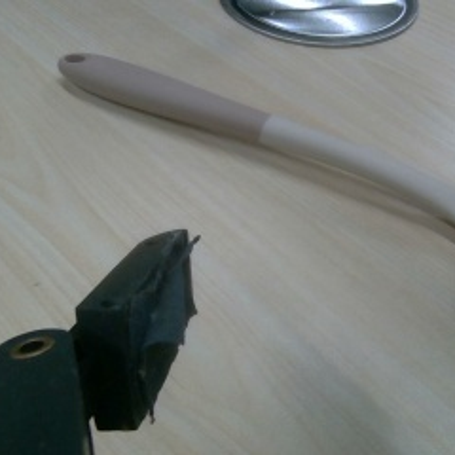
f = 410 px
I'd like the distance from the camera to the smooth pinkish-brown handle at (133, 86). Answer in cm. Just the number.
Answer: 21.5
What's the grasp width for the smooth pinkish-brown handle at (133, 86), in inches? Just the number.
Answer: 0.8
